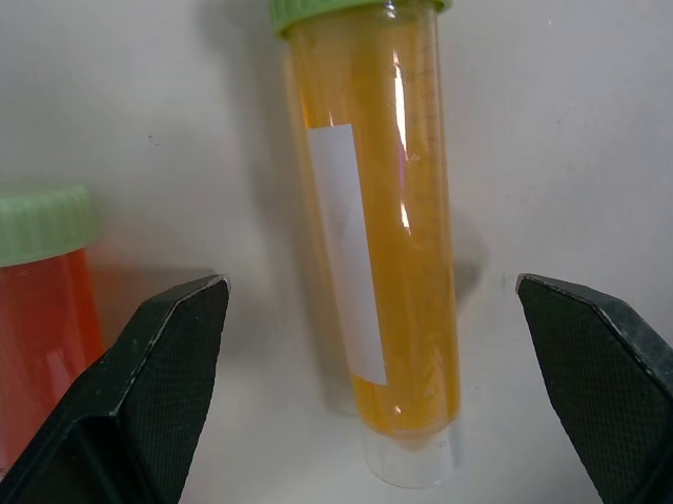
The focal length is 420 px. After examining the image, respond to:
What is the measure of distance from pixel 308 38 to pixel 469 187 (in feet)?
0.182

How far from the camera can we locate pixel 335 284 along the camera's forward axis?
0.314 ft

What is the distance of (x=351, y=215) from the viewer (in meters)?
0.085

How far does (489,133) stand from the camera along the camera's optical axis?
0.342 feet

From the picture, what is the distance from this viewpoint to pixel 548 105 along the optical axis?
10.3 centimetres

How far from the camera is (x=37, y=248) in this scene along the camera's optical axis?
8.4 cm

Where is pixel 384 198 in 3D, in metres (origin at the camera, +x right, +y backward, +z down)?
(0.009, -0.083, -0.011)

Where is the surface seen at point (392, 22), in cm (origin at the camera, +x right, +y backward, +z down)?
(1.0, -7.4, -4.1)

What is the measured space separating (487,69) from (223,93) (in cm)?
6.4

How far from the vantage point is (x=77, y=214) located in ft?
0.299

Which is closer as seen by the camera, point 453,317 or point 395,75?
point 395,75

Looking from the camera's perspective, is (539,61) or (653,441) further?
(539,61)

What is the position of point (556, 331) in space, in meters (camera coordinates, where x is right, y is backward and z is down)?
(0.044, -0.084, 0.016)

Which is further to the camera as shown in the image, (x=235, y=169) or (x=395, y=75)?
(x=235, y=169)

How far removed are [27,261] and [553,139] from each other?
0.124m

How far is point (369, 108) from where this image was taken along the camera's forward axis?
0.078m

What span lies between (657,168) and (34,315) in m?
0.157

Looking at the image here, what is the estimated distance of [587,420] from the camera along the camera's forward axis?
2.89 inches

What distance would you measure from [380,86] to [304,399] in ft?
0.296

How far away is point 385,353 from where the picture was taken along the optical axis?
0.095 meters

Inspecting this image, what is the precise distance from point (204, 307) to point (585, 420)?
0.246 feet
